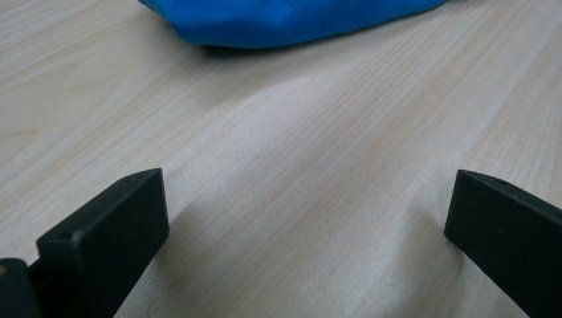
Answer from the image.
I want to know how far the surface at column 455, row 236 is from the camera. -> From where the picture was taken, the surface at column 455, row 236 is about 3.5in away.
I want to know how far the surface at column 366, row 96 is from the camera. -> From where the picture was taken, the surface at column 366, row 96 is about 4.9in away.
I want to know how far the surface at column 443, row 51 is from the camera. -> From where the picture was taken, the surface at column 443, row 51 is about 5.3in away.
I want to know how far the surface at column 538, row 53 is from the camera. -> From where the picture was taken, the surface at column 538, row 53 is about 5.3in away.
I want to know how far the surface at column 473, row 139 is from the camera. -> From where the picture was taken, the surface at column 473, row 139 is about 4.5in away.
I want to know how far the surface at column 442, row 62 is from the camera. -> From where the picture was taken, the surface at column 442, row 62 is about 5.2in away.
